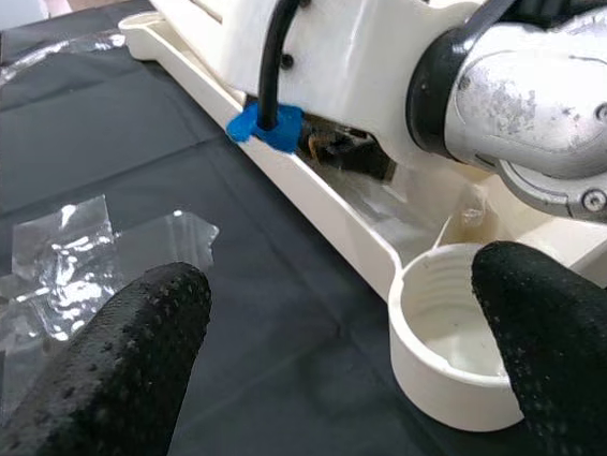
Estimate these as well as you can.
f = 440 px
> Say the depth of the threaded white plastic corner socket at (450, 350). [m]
0.178
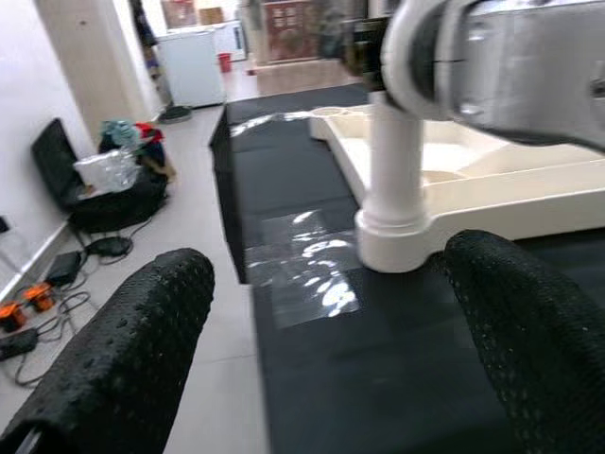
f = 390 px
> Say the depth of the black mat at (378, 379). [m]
0.227
